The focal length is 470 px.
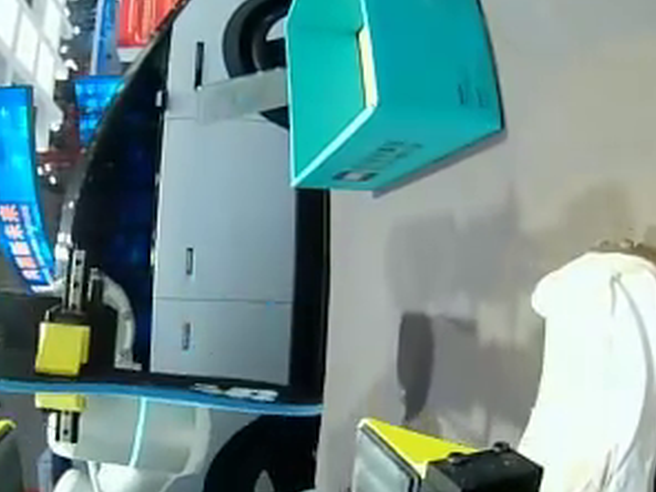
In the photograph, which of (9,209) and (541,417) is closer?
(541,417)

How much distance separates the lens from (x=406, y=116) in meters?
0.411

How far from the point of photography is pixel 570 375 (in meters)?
0.228

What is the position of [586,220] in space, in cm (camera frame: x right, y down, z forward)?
(20.7, -2.1, 33.0)

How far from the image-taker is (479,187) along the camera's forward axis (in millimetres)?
482

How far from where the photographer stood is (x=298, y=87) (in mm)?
753

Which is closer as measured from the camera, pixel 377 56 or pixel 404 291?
pixel 377 56

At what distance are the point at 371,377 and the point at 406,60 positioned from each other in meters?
0.518

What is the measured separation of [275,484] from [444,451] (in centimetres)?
289.5

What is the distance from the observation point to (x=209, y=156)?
2.603m

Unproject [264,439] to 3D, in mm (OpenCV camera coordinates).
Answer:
(-325, 1136, 2588)

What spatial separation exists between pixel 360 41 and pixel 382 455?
803mm

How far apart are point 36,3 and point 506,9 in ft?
26.058

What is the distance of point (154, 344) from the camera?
97.20 inches

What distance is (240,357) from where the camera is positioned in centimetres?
261.2

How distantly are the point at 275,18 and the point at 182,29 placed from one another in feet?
1.965

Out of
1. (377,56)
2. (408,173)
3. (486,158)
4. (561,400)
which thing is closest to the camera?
(561,400)

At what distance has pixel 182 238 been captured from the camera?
253.8 cm

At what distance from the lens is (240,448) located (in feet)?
8.340

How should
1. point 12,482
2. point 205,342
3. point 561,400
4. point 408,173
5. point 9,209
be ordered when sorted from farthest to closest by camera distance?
1. point 9,209
2. point 205,342
3. point 408,173
4. point 561,400
5. point 12,482

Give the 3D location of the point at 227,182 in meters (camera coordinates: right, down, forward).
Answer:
(-0.569, -0.364, 2.630)

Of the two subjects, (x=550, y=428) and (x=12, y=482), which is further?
(x=550, y=428)

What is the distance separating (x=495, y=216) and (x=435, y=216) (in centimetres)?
12.7
